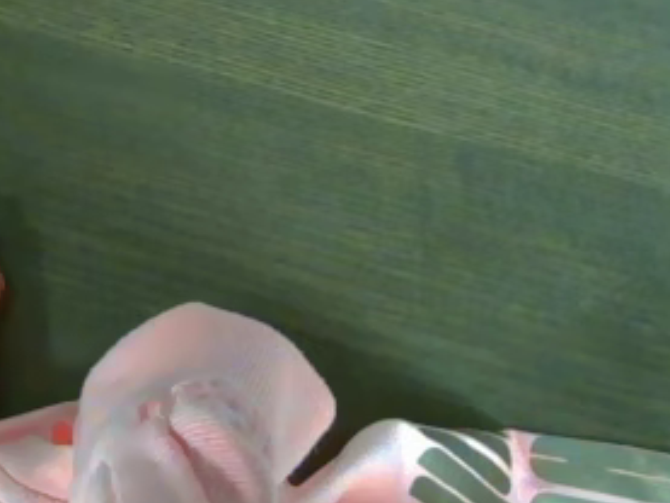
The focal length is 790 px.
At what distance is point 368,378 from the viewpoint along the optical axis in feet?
1.027

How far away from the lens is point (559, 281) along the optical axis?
33.7 cm

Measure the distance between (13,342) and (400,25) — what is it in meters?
0.207

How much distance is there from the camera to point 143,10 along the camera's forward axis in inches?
12.91

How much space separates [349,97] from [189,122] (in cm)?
6.7

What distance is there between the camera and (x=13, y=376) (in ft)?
0.940

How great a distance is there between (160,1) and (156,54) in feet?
0.079

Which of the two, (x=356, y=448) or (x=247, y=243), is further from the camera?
(x=247, y=243)

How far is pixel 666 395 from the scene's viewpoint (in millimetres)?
335

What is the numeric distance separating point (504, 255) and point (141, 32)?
0.175 m

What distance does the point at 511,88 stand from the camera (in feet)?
1.150

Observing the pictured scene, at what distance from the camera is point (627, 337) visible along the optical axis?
337 millimetres

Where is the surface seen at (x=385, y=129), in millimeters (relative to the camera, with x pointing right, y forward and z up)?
(19, 336, 50)

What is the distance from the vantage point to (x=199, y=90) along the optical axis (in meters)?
0.325

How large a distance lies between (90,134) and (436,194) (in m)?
0.143

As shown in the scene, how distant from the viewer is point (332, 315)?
0.316 meters

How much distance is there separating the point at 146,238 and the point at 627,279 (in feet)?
0.641

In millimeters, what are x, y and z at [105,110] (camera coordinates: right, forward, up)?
(-94, 316, 58)

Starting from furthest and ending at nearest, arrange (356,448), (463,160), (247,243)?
(463,160) → (247,243) → (356,448)

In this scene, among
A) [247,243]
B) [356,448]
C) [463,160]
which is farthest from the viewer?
[463,160]

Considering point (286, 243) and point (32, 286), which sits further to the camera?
point (286, 243)

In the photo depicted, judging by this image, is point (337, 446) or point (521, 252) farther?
point (521, 252)

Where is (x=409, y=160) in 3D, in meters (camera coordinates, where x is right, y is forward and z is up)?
(0.029, 0.335, 0.037)
